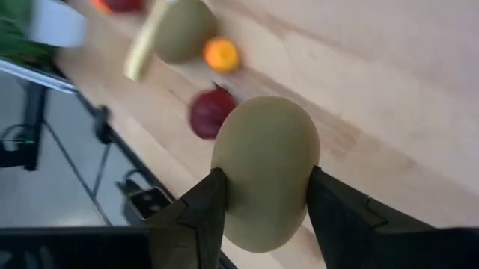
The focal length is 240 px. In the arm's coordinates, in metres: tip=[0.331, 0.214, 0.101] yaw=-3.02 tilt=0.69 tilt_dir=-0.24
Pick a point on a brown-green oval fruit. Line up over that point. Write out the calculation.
Brown-green oval fruit: at (266, 171)
Where the gripper would land: (264, 176)
Error right in the picture ≈ 0.009 m
Error up in the picture ≈ 0.007 m
Picture right, in the arm's axes = (cos(yaw), sin(yaw)) = (cos(-3.02), sin(-3.02)) = (-0.993, -0.121)
Picture up, in the arm's axes = (-sin(yaw), cos(yaw)) = (0.121, -0.993)
Move = error right × picture right + error up × picture up = 0.009 × (-0.993, -0.121) + 0.007 × (0.121, -0.993) = (-0.008, -0.008) m
New position = tip + move = (0.331, 0.214) + (-0.008, -0.008) = (0.323, 0.206) m
Distance to move = √((-0.008)² + (-0.008)²) = 0.011 m
Lined up to begin with (within 0.02 m)? 0.011 < 0.02, so yes
